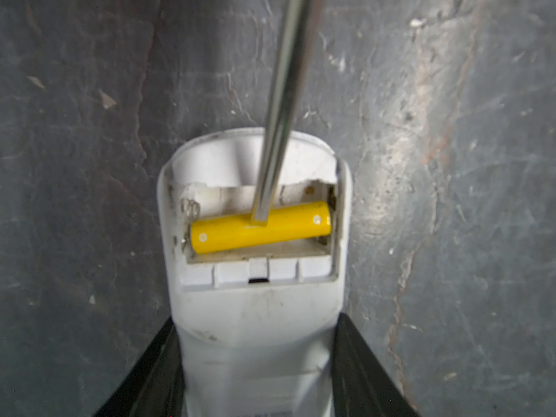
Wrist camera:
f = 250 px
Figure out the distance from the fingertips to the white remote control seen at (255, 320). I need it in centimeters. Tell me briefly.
The distance from the fingertips to the white remote control seen at (255, 320) is 2.1 cm.
